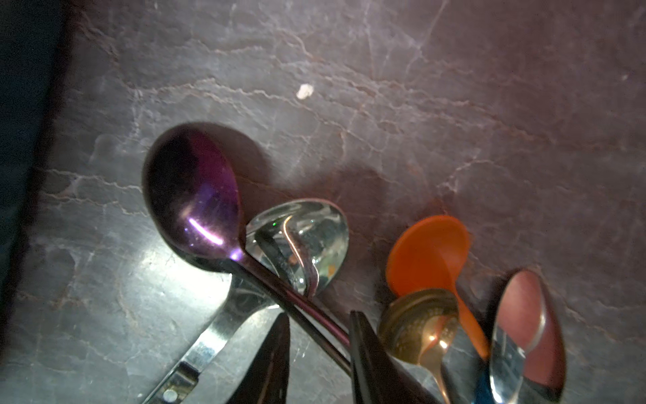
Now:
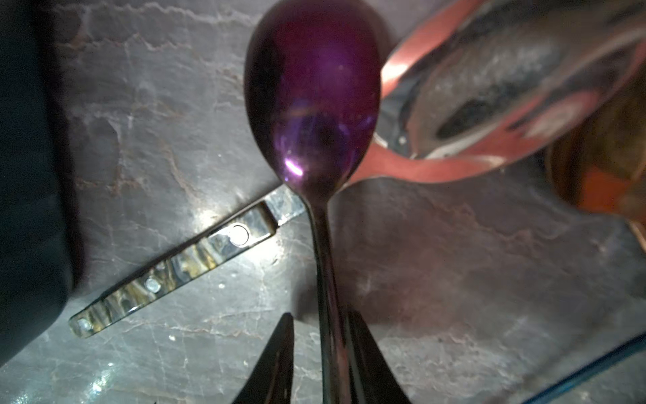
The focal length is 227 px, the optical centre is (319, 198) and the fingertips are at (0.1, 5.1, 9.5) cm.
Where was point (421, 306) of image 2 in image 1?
out of view
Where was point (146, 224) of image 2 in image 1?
[79, 336]
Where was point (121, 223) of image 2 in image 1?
[54, 332]
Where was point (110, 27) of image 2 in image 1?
[95, 192]
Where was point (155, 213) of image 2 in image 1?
[92, 328]
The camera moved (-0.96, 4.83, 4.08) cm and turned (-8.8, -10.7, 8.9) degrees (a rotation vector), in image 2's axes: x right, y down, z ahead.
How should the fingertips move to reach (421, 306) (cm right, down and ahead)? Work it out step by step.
In image 1: out of view, so can't triangulate
Estimated depth ≈ 9.5 cm
Right of the camera ≈ 4.3 cm
Down from the camera ≈ 4.2 cm
Offset = (right, down, depth) - fingertips = (4.3, 4.2, 9.5) - (0.1, 5.1, 9.5) = (4.2, -0.9, 0.0) cm
Would the fingertips close on that exact spot? maybe
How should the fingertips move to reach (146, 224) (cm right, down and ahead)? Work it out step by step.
In image 1: (79, 336)
Lens distortion: small
With the camera's turn undone = (79, 336) rotated by (8.8, 10.7, -8.9) degrees = (184, 301)
Shift in y = 301 - 224 = 77 px
Pixels from centre = 301 - 198 = 103 px
Depth = (focal length * move down - pixels from centre * move ahead) / shift = (227 * 4.83 - 103 * 4.08) / 77 = (1096.41 - 420.24) / 77 = 676.17 / 77 = 8.8 cm
Right of the camera = (x - centre x) * depth / focal length = (146 - 319) * 8.8 / 227 = -6.7 cm
Down from the camera = (y - centre y) * depth / focal length = (224 - 198) * 8.8 / 227 = 1.0 cm
Offset = (right, down, depth) - fingertips = (-6.7, 1.0, 8.8) - (0.1, 5.1, 9.5) = (-6.8, -4.1, -0.7) cm
Would the fingertips close on that exact spot? no
